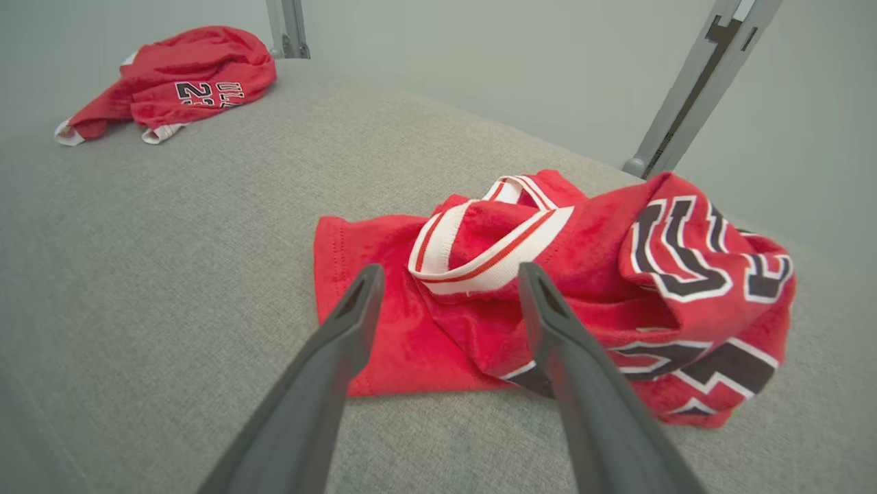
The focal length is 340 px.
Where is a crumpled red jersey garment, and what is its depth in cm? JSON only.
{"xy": [603, 281], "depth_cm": 14.5}
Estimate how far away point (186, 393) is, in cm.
17.5
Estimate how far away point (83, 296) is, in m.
0.209
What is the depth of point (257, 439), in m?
0.056
